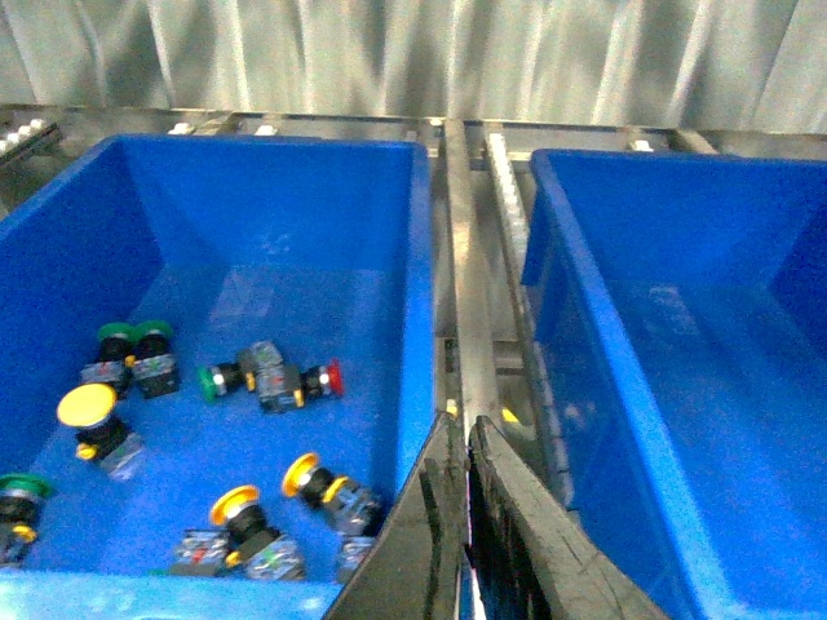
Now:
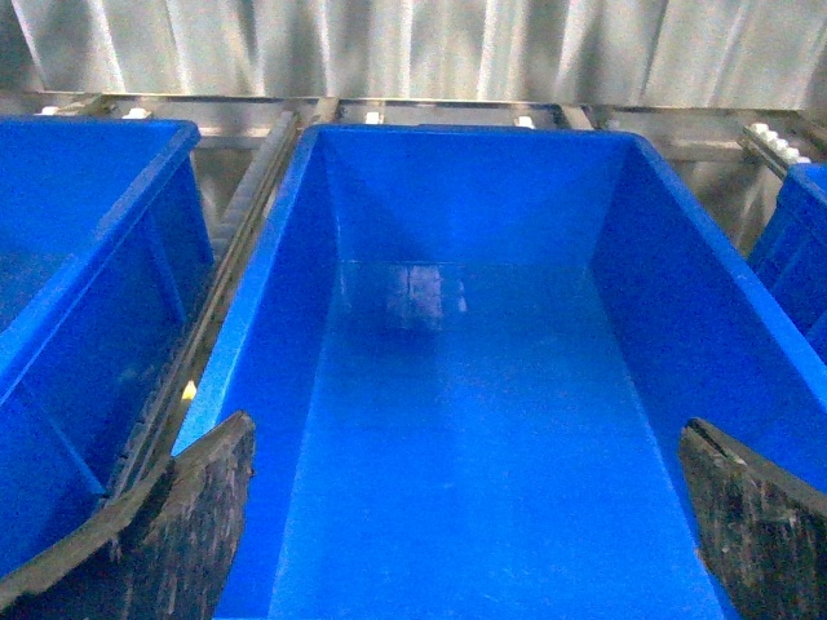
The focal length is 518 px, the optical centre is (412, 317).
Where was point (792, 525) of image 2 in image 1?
on the gripper
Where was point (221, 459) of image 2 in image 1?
on the gripper
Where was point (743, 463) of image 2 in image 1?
on the gripper
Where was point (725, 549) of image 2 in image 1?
on the gripper
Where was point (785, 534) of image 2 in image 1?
on the gripper
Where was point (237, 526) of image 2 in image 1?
on the gripper
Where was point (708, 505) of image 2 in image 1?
on the gripper
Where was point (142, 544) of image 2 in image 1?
on the gripper
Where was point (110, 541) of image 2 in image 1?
on the gripper
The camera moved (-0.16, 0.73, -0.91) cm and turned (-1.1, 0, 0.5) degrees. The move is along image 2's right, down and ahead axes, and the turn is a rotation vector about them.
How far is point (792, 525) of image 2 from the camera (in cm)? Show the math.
In image 1: it moves with the camera, so can't triangulate
Depth by eye ≈ 7.4 cm
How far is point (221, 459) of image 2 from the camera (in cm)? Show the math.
In image 1: it moves with the camera, so can't triangulate
Depth by eye ≈ 8.6 cm
